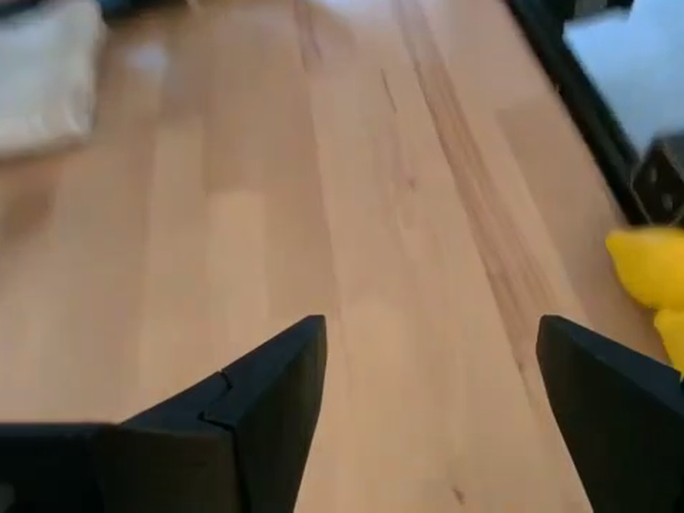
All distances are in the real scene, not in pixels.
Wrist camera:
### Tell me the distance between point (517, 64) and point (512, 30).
1.8 in

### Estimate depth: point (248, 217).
14.0 in

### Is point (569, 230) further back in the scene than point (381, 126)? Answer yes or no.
no

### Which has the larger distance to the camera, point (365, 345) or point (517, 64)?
point (517, 64)

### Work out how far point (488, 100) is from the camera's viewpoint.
14.1 in

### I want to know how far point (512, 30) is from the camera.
15.4 in

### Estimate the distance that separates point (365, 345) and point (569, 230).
5.9 in

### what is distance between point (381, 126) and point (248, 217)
5.0 in

